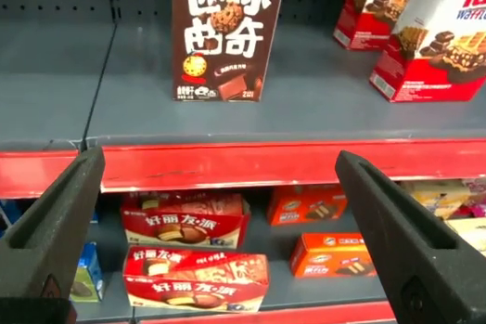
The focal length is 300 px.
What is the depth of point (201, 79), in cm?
29.5
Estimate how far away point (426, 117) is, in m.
0.313
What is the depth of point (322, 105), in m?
0.321
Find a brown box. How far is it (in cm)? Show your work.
Pixel: (223, 28)
Opposite edges: (173, 50), (269, 50)
Apparent span = 269 - 173 = 96 px
Actual span ~ 8.8 cm
Depth = focal length * actual span / apparent span = 300 * 8.8 / 96 = 27.5 cm
